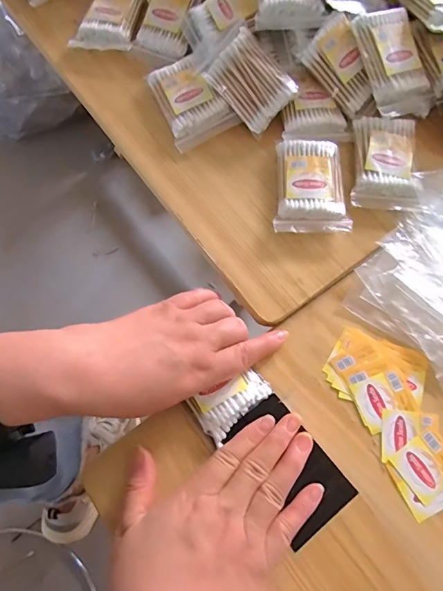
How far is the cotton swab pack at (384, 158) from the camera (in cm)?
36.2
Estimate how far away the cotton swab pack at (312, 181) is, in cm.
36.3
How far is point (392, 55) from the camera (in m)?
0.358
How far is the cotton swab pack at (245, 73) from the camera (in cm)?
37.8
